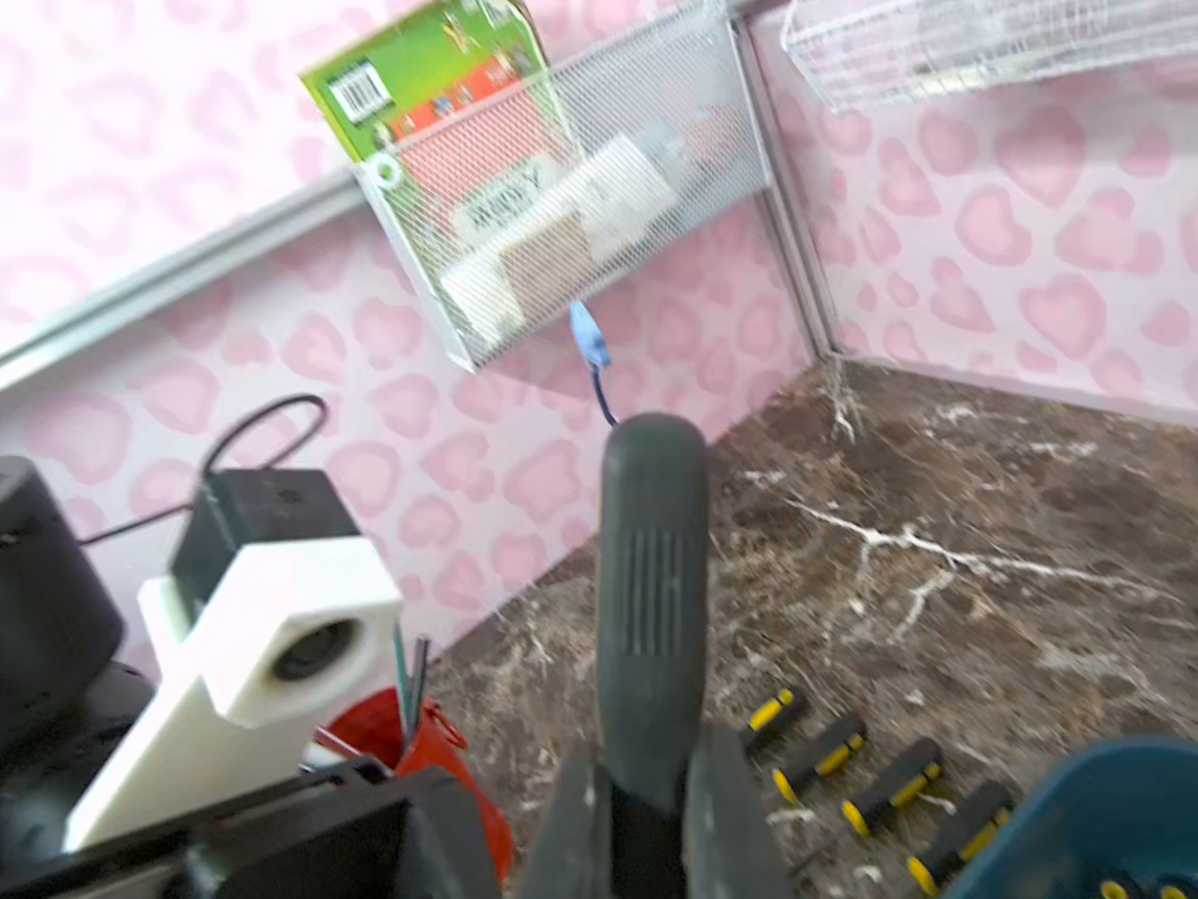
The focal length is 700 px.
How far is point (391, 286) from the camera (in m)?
0.66
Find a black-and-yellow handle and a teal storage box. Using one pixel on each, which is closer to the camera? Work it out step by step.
Black-and-yellow handle: at (820, 758), depth ≈ 40.4 cm
Teal storage box: at (1155, 806), depth ≈ 29.5 cm
Comparison: 29.5 < 40.4
Answer: teal storage box
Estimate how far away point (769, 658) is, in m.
0.50
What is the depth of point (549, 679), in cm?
58.1
